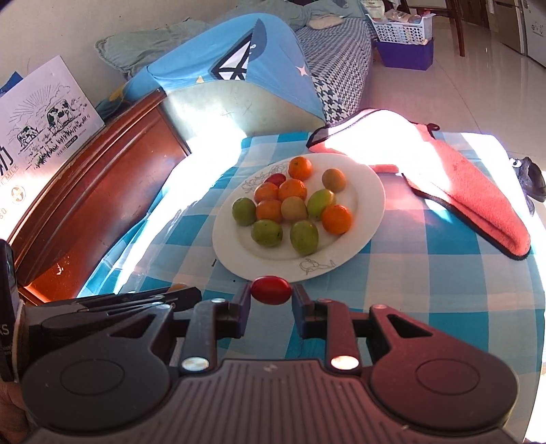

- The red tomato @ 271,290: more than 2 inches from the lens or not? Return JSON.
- {"value": true}
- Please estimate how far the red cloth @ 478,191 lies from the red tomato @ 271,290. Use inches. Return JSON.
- {"value_in": 8.5}
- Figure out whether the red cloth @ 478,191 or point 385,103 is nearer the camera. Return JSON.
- {"value": "red cloth @ 478,191"}
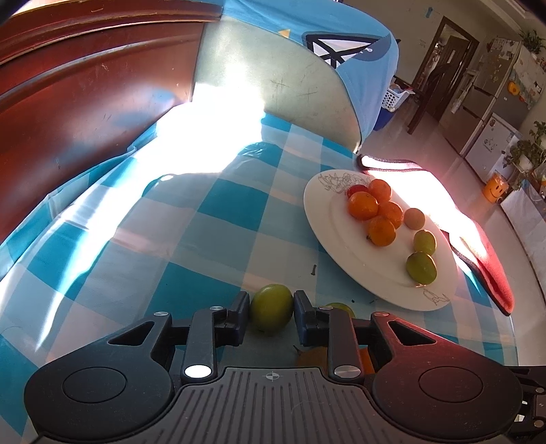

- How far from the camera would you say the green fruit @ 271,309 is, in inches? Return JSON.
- {"value_in": 5.3}
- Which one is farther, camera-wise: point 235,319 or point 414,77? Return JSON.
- {"value": "point 414,77"}
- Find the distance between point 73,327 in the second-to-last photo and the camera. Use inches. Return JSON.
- {"value_in": 3.9}
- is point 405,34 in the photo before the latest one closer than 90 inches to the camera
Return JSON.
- {"value": true}
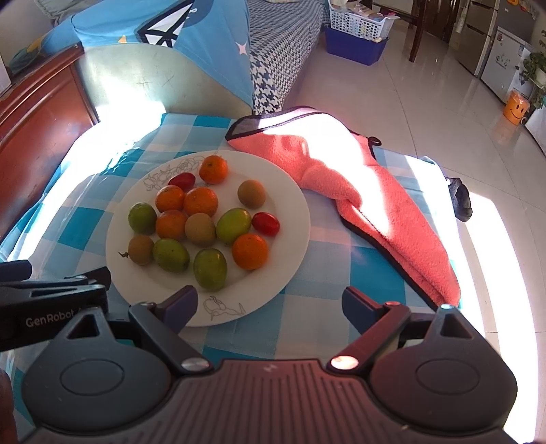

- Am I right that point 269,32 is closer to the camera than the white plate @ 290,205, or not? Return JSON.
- {"value": false}
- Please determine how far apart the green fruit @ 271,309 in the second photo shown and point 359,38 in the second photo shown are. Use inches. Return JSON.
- {"value_in": 15.2}
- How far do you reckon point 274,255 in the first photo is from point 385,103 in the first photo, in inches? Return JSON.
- {"value_in": 45.6}
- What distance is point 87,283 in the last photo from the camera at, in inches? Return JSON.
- {"value_in": 4.9}
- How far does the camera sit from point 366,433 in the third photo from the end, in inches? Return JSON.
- {"value_in": 1.3}
